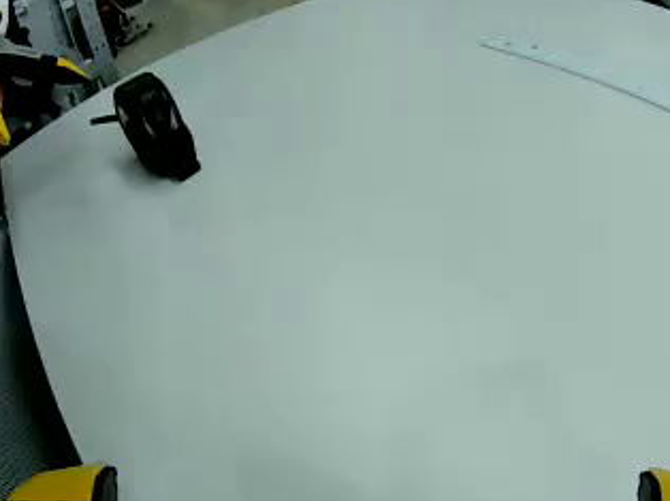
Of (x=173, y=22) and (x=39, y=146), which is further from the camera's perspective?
(x=173, y=22)

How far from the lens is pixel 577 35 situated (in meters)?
0.489

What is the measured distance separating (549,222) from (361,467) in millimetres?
190

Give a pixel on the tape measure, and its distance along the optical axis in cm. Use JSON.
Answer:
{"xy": [154, 124], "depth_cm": 36.7}

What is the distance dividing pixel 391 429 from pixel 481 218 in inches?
5.89

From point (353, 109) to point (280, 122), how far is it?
0.067 m

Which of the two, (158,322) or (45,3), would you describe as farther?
(45,3)

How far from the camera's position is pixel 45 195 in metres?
0.408

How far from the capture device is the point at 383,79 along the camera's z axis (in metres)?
0.435

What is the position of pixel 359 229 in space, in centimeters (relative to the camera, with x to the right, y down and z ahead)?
(1.6, -1.4, 28.9)

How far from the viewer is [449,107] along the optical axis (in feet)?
1.244

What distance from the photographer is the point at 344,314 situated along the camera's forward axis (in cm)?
24.5

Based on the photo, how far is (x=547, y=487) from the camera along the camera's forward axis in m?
0.161

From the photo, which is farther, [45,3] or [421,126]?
[45,3]

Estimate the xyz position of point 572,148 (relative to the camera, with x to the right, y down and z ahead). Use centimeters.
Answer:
(18.8, -8.2, 31.8)

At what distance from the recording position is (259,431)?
0.204 metres

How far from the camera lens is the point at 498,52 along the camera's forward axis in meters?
0.461

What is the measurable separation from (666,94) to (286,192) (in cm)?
40.7
